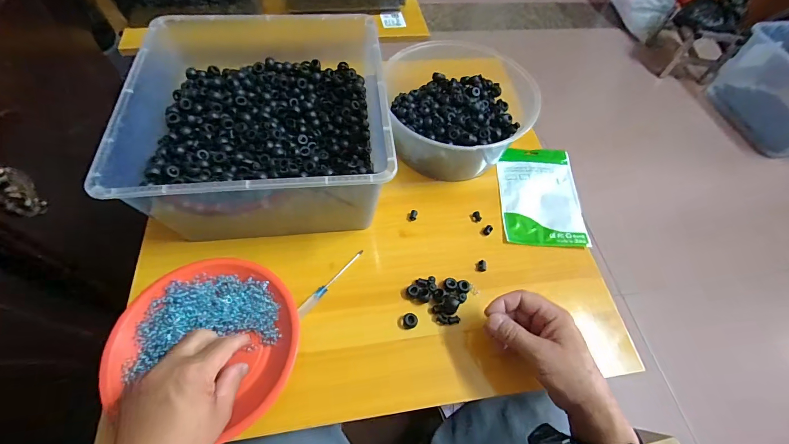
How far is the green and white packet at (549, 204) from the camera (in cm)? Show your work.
Edge pixels: (543, 149), (543, 246)
Actual size ≈ 14.9 cm
Apparent size = 246 - 149 = 97 px
Focal length ≈ 350 px
Distance from the camera = focal length · actual size / apparent size = 350 · 14.9 / 97 = 53.8 cm
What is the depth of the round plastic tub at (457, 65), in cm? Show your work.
Edge pixels: (388, 99), (541, 99)
Actual size ≈ 24.6 cm
Apparent size = 541 - 388 = 153 px
Distance from the camera = focal length · actual size / apparent size = 350 · 24.6 / 153 = 56.3 cm
